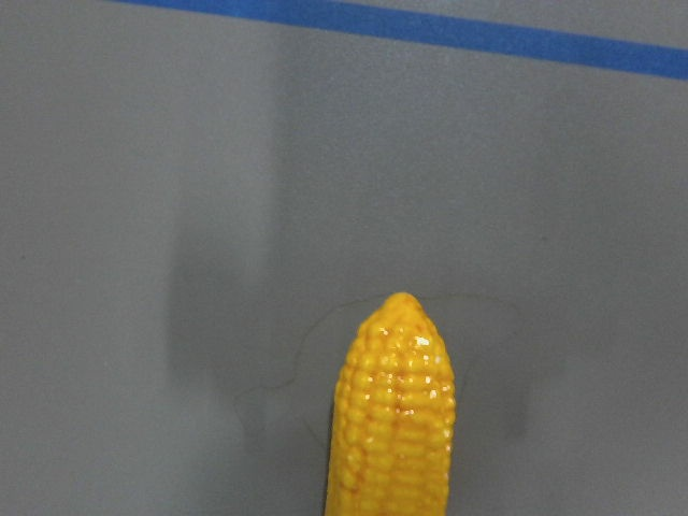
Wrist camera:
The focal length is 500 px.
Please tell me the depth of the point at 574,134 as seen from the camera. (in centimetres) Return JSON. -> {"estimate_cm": 17.3}
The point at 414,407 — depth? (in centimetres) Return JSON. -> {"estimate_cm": 14.5}
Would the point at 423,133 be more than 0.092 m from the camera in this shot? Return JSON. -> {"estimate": true}
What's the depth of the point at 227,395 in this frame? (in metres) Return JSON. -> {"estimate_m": 0.185}
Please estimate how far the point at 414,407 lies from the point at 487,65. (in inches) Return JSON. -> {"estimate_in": 4.7}
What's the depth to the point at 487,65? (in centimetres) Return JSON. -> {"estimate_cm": 17.3}
